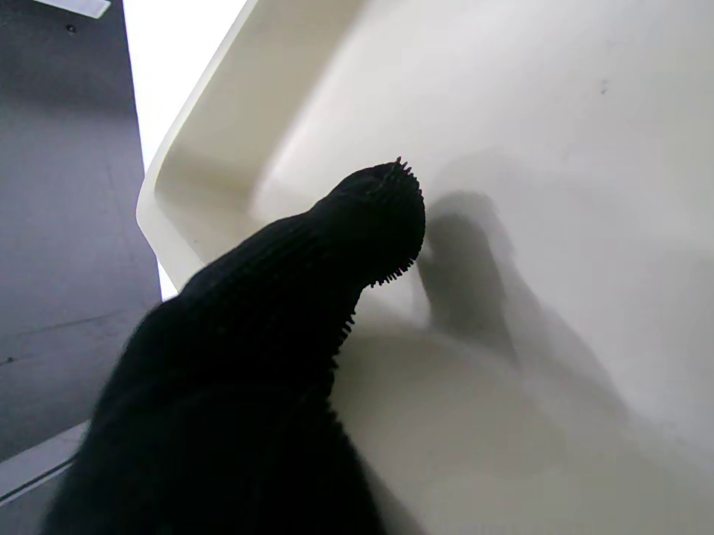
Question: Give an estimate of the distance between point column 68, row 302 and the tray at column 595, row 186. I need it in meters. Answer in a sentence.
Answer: The distance is about 2.86 m.

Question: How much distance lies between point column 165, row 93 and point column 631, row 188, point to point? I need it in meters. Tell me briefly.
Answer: About 0.83 m.

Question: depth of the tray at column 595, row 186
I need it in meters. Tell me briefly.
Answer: 0.09 m from the camera.

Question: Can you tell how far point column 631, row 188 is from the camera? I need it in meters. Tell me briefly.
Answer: Around 0.09 m.

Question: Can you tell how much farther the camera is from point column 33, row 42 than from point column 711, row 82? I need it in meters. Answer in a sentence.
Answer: Point column 33, row 42 sits 2.17 m further back.

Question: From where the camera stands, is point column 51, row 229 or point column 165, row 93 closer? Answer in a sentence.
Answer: Point column 165, row 93 is in front.

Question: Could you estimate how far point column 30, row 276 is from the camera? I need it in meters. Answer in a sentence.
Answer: The depth is 2.24 m.

